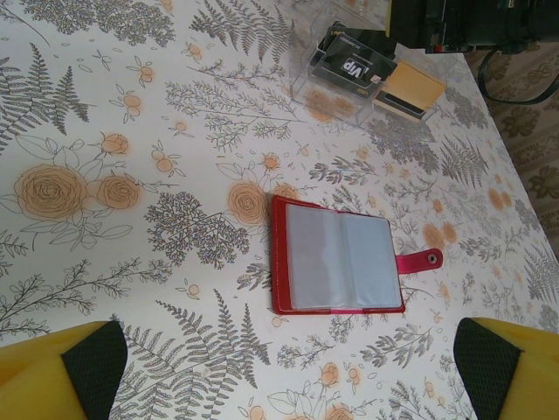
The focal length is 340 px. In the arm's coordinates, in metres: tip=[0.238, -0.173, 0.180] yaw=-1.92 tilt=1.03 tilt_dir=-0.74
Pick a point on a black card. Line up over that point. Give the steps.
Black card: at (357, 64)
Going straight down, the gripper lands at: (153, 361)
Gap right in the picture ≈ 0.160 m
Gap up in the picture ≈ 0.301 m
Picture right, in the arm's axes = (cos(yaw), sin(yaw)) = (cos(-1.92), sin(-1.92)) = (-0.342, -0.940)
Picture up, in the arm's axes = (-sin(yaw), cos(yaw)) = (0.940, -0.342)
Move = gap right × picture right + gap up × picture up = 0.160 × (-0.342, -0.940) + 0.301 × (0.940, -0.342) = (0.228, -0.253) m
New position = tip + move = (0.238, -0.173) + (0.228, -0.253) = (0.466, -0.426) m
Length of the move = √(0.228² + (-0.253)²) = 0.341 m
Lined up before the move (within 0.02 m)? 0.341 ≥ 0.02, so no
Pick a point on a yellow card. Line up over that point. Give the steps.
Yellow card: at (410, 87)
Going straight down, the gripper lands at: (153, 361)
Gap right in the picture ≈ 0.244 m
Gap up in the picture ≈ 0.307 m
Picture right, in the arm's axes = (cos(yaw), sin(yaw)) = (cos(-1.92), sin(-1.92)) = (-0.342, -0.940)
Picture up, in the arm's axes = (-sin(yaw), cos(yaw)) = (0.940, -0.342)
Move = gap right × picture right + gap up × picture up = 0.244 × (-0.342, -0.940) + 0.307 × (0.940, -0.342) = (0.205, -0.334) m
New position = tip + move = (0.238, -0.173) + (0.205, -0.334) = (0.443, -0.507) m
Length of the move = √(0.205² + (-0.334)²) = 0.392 m
Lined up before the move (within 0.02 m)? 0.392 ≥ 0.02, so no
